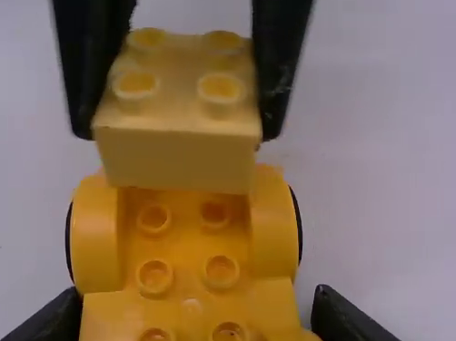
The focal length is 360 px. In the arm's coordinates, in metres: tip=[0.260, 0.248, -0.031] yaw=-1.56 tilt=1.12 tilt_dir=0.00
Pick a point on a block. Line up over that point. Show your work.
Block: at (178, 151)
Spot straight below the gripper: (200, 307)
Error right in the image ~ -0.005 m
Error up in the image ~ 0.017 m
Image right, in the arm's axes = (cos(yaw), sin(yaw)) = (cos(-1.56), sin(-1.56)) = (0.011, -1.000)
Image up, in the arm's axes = (-sin(yaw), cos(yaw)) = (1.000, 0.011)
Move = error right * image right + error up * image up = -0.005 * (0.011, -1.000) + 0.017 * (1.000, 0.011) = (0.017, 0.005) m
New position = tip + move = (0.260, 0.248) + (0.017, 0.005) = (0.277, 0.253) m
Distance to move = sqrt(0.017**2 + 0.005**2) = 0.018 m
Lined up already (within 0.02 m)? 0.018 < 0.02, so yes
